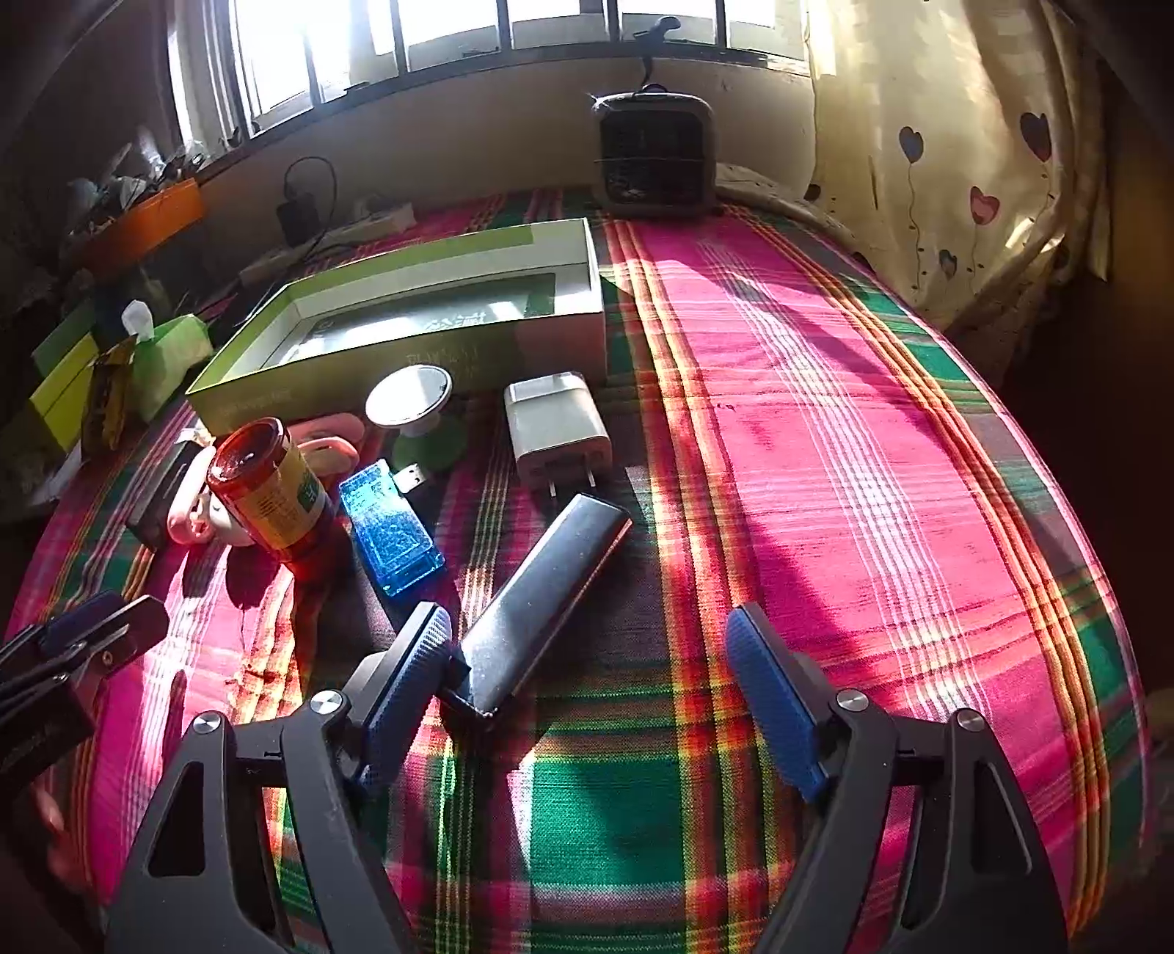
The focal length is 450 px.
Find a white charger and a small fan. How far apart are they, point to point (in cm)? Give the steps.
White charger: at (558, 434), depth: about 15.1 cm
Small fan: at (654, 155), depth: about 32.8 cm
Gap in the image plane: about 30.0 cm
Depth gap = 32.8 - 15.1 = 17.7 cm
Total distance = sqrt(gap in the image plane^2 + depth gap^2) = sqrt(30.0^2 + 17.7^2) = 34.8 cm
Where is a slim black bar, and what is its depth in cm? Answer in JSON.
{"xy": [544, 602], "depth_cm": 12.2}
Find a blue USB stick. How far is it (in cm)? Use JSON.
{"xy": [393, 529], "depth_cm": 13.7}
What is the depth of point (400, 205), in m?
0.466
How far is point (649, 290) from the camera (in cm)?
26.1
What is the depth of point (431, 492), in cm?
16.5
